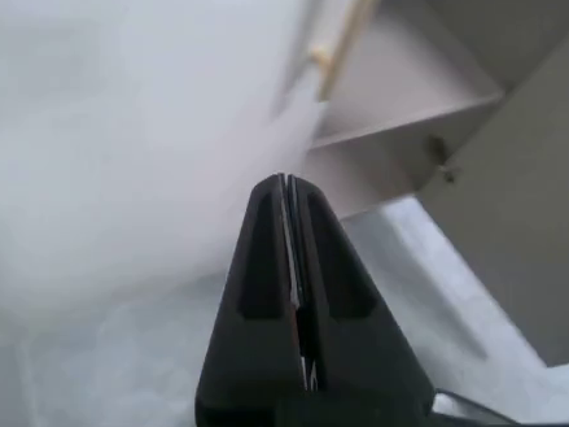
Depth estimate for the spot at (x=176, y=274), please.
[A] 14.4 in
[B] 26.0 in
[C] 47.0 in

B

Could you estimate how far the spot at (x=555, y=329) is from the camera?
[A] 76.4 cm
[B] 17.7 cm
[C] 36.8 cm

A

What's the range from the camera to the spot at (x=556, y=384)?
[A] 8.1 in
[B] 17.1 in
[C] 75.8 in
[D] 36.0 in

D

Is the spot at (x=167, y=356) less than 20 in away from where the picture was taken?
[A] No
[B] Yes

A

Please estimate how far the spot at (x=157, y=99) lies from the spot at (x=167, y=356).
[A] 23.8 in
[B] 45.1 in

A

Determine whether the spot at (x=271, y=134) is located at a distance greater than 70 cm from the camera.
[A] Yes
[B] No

B

